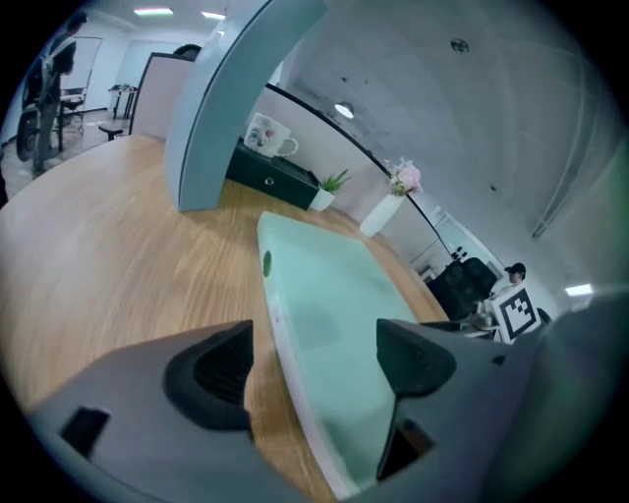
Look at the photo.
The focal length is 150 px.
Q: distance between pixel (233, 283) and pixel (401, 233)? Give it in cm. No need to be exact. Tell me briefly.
The straight-line distance between pixel (233, 283) and pixel (401, 233) is 94 cm.
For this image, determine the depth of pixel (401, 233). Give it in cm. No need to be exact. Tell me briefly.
From the lens, pixel (401, 233) is about 84 cm away.
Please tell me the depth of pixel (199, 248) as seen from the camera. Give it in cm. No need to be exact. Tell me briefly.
The camera sees pixel (199, 248) at a depth of 14 cm.
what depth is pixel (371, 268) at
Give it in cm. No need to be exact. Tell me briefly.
The z-distance from the camera to pixel (371, 268) is 27 cm.
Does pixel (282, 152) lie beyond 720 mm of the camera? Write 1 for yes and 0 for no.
0
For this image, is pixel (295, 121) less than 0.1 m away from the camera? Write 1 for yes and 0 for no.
0
